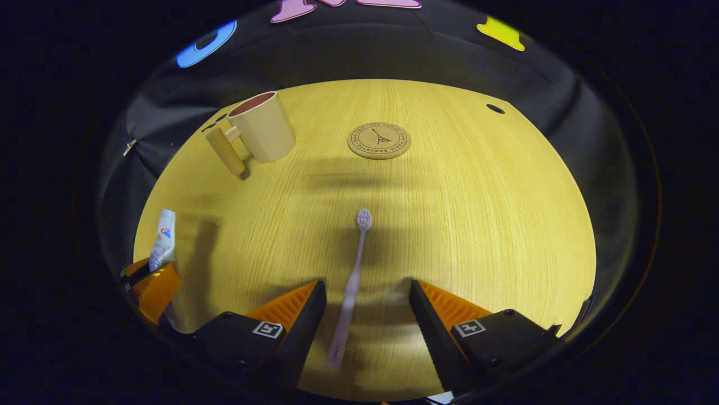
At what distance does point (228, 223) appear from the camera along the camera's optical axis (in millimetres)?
188

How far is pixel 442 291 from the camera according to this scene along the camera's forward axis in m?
0.12

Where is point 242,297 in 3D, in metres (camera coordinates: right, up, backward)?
(-0.127, -0.111, -0.141)

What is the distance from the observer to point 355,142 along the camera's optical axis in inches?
9.49

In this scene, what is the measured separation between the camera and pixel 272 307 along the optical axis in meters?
0.09

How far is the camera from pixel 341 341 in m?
0.11

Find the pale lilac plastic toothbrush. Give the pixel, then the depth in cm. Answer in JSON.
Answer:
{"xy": [353, 287], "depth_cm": 14.5}

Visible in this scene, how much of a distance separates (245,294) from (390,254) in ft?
0.53

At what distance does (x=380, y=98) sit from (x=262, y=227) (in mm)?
359

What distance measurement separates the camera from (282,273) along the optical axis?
156 mm

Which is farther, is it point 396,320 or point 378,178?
point 378,178

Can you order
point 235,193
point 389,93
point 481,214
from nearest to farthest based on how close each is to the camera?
point 481,214 < point 235,193 < point 389,93

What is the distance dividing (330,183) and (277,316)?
0.17 m

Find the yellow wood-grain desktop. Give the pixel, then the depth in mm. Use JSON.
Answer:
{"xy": [494, 225], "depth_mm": 165}

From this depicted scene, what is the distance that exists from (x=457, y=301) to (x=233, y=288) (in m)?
0.22

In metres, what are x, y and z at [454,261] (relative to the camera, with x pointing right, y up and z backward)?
(0.091, -0.059, -0.151)

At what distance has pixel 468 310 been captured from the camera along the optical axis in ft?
0.27

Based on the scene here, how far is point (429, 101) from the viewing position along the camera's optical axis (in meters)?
0.31

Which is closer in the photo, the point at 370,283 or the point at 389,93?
the point at 370,283
